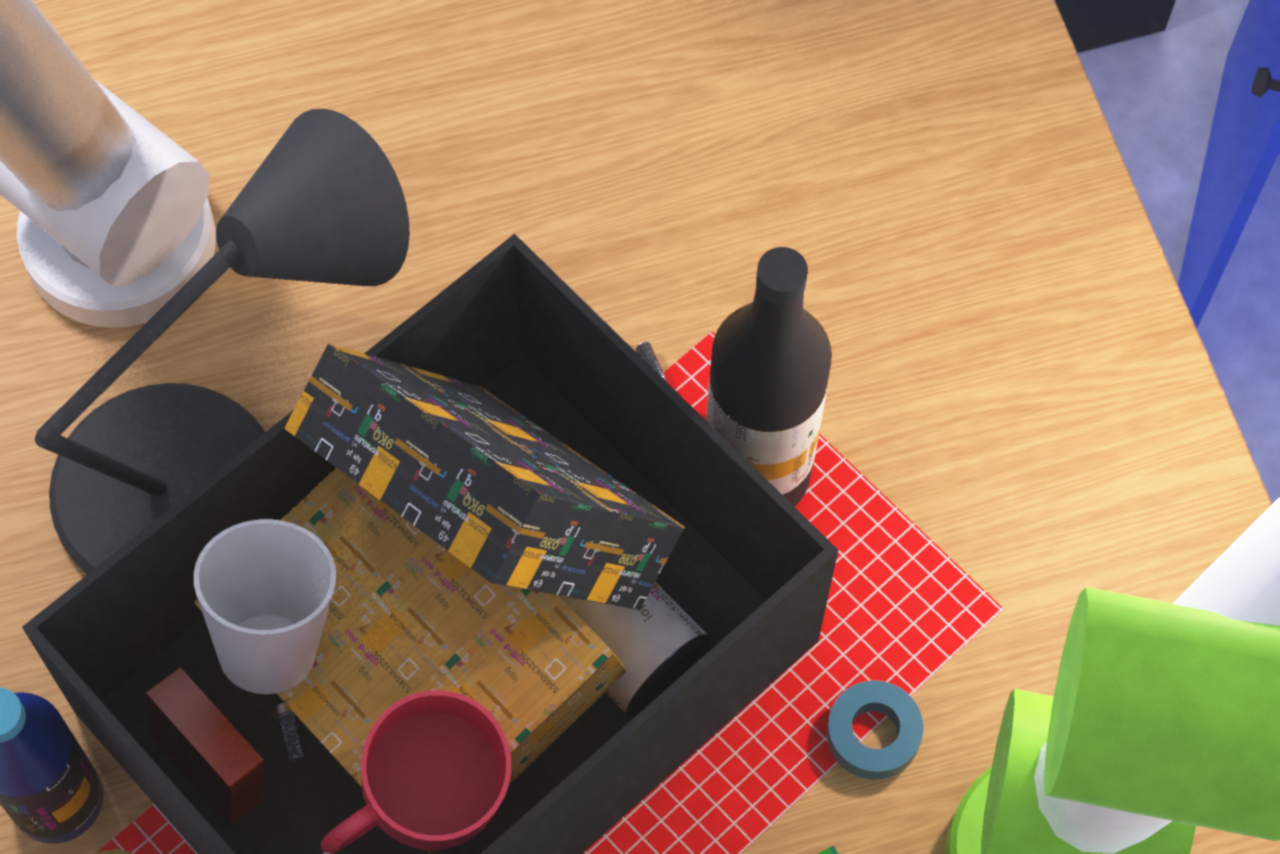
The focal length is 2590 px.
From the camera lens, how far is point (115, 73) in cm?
192.7

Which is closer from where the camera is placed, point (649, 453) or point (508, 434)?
point (508, 434)

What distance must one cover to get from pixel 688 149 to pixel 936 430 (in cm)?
28.4

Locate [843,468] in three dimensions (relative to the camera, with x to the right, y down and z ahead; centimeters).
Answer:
(14.2, 2.9, 180.2)

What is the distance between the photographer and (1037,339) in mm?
1844

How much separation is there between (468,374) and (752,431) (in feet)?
0.768

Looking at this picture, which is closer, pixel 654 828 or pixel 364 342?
pixel 654 828

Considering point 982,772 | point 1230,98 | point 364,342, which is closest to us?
point 982,772

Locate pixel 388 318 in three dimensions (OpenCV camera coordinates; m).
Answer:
(-0.179, -0.077, 1.846)

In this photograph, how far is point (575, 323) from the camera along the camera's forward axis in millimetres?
1686

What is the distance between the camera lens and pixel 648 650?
1665mm

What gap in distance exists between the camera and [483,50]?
6.359 ft

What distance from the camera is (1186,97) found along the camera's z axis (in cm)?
302.3

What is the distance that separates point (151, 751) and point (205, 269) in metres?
0.336

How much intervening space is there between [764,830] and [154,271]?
0.578 meters

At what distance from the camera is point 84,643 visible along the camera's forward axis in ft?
5.373

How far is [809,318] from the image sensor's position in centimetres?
160.2

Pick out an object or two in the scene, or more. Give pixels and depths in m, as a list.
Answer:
- cup (265, 596): 1.634 m
- bottle (772, 376): 1.597 m
